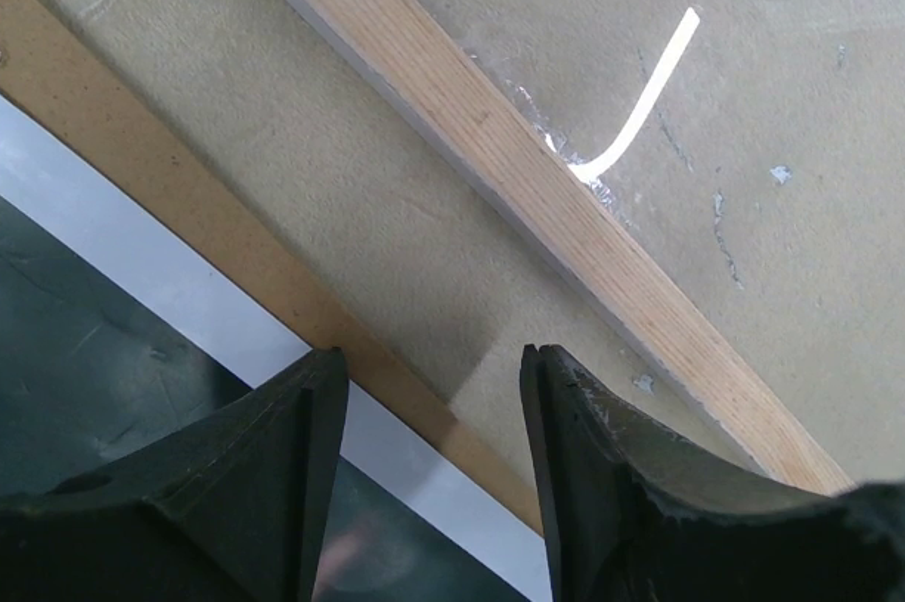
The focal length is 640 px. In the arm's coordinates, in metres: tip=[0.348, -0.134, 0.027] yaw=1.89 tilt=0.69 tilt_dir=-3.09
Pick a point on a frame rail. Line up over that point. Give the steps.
Frame rail: pixel (486, 137)
Where the gripper would land: (429, 344)
Error right in the picture ≈ 0.014 m
Error up in the picture ≈ 0.051 m
Picture right, in the arm's axes = (cos(yaw), sin(yaw)) = (cos(1.89), sin(1.89)) = (-0.314, 0.949)
Picture up, in the arm's axes = (-sin(yaw), cos(yaw)) = (-0.949, -0.314)
Move = error right × picture right + error up × picture up = 0.014 × (-0.314, 0.949) + 0.051 × (-0.949, -0.314) = (-0.053, -0.003) m
Target = tip + move = (0.348, -0.134) + (-0.053, -0.003) = (0.295, -0.137) m
Distance to move = √((-0.053)² + (-0.003)²) = 0.053 m
Lined up before the move (within 0.02 m)? 0.053 ≥ 0.02, so no
